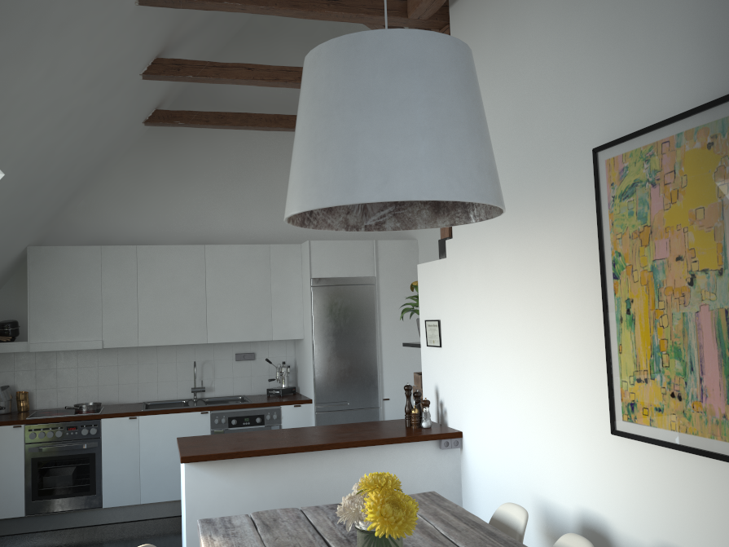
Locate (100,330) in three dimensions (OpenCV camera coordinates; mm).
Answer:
(-2319, 501, 6361)

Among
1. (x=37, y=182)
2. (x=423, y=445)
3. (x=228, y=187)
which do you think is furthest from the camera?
(x=228, y=187)

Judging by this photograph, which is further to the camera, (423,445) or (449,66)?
(423,445)

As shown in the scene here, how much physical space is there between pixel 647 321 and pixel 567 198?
0.78 m

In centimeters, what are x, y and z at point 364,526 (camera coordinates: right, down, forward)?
(0, 77, 220)

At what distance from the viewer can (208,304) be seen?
6635 mm

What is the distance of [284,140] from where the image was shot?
7.41m

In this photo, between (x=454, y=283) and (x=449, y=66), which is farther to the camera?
(x=454, y=283)

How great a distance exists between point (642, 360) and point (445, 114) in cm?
135

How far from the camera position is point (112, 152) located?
6.47 m

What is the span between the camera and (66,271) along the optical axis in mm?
6314

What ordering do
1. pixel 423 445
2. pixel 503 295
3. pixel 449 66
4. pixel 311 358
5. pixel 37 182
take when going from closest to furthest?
pixel 449 66 → pixel 503 295 → pixel 423 445 → pixel 37 182 → pixel 311 358

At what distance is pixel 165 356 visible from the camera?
6.94 meters

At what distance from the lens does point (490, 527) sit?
2.90 meters

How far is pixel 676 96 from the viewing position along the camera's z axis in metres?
2.58

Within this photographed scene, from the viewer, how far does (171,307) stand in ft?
21.5

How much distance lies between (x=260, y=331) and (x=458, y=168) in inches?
196

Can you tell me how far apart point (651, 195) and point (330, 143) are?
4.34ft

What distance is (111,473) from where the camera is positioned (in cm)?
604

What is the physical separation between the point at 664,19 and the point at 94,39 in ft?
9.72

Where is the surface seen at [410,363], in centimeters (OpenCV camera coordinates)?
(43, 86, 684)

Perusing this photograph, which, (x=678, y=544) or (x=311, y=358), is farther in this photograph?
(x=311, y=358)

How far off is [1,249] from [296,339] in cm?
281
